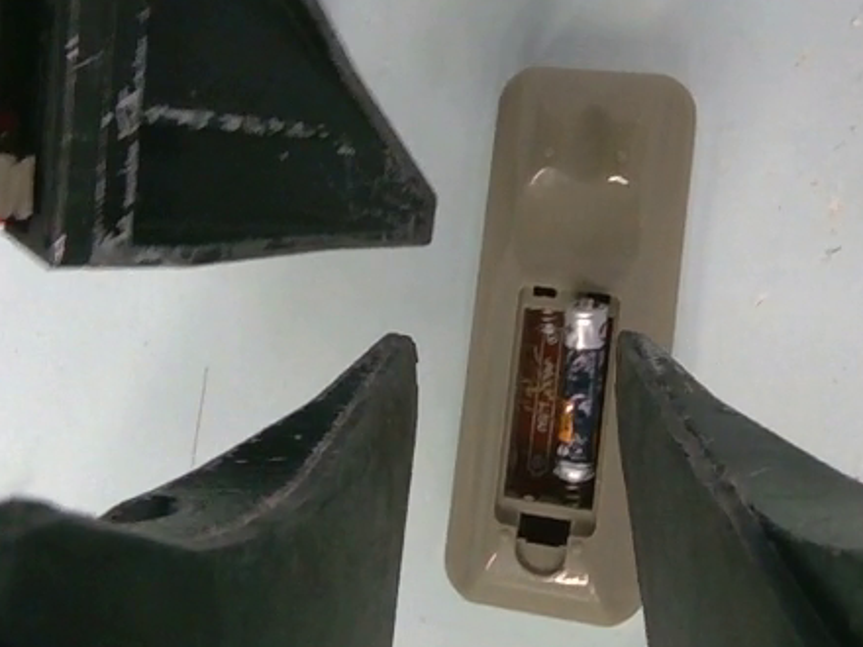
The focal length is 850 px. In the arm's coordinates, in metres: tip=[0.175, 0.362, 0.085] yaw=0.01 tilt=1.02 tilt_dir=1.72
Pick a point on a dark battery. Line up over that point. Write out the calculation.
Dark battery: at (583, 393)
Spot straight below the gripper: (566, 354)
Gap right in the picture ≈ 0.004 m
Gap up in the picture ≈ -0.009 m
Picture right, in the arm's axes = (cos(yaw), sin(yaw)) = (cos(0.01), sin(0.01)) = (1.000, 0.010)
Picture up, in the arm's axes = (-sin(yaw), cos(yaw)) = (-0.010, 1.000)
Move = gap right · picture right + gap up · picture up = 0.004 · (1.000, 0.010) + (-0.009) · (-0.010, 1.000) = (0.004, -0.009) m
New position = tip + move = (0.175, 0.362) + (0.004, -0.009) = (0.179, 0.353) m
Distance to move = √(0.004² + (-0.009)²) = 0.010 m
Lined up already (within 0.02 m)? 0.010 < 0.02, so yes
